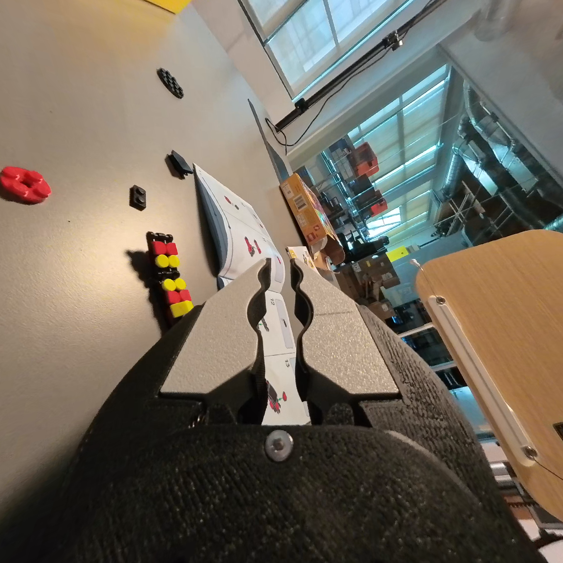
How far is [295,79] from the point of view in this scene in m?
2.953

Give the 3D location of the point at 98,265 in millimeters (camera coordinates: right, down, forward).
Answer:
(-94, -8, 121)

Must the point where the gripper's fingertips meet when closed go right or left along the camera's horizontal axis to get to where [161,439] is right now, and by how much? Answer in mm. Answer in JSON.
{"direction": "left", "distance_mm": 27}

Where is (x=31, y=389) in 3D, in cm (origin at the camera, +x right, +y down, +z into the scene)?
(-8.8, 3.8, 8.3)

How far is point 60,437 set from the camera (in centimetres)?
8.4

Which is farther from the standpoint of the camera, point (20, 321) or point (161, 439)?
point (20, 321)

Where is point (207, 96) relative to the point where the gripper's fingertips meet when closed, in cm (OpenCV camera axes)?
(-11.6, -27.7, 21.7)

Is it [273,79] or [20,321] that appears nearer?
[20,321]

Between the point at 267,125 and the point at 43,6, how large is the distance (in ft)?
2.075

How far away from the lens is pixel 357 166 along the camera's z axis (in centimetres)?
390.3

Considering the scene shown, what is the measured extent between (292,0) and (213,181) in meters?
3.325

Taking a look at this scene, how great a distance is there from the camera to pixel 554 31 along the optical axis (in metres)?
2.178

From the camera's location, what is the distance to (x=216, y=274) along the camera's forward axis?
0.658 feet

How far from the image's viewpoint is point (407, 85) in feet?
9.760

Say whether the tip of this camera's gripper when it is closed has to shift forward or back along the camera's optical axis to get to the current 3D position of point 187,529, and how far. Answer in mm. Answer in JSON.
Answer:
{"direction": "back", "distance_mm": 114}

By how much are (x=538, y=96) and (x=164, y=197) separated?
140.55 inches

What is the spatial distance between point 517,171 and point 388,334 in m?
4.238

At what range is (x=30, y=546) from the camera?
0.228ft

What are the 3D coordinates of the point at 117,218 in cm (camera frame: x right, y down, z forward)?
(-9.9, -3.8, 14.2)

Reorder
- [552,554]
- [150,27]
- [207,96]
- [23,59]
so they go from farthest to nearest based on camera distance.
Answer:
[552,554] > [207,96] > [150,27] > [23,59]

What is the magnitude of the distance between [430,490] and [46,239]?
0.159m

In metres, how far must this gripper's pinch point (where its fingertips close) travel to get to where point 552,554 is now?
3.746

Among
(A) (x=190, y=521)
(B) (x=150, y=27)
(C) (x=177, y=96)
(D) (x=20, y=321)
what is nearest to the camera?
(A) (x=190, y=521)

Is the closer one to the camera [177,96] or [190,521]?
[190,521]

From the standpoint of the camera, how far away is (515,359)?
0.315 meters

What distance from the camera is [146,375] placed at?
6.9 cm

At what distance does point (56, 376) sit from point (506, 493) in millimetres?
2795
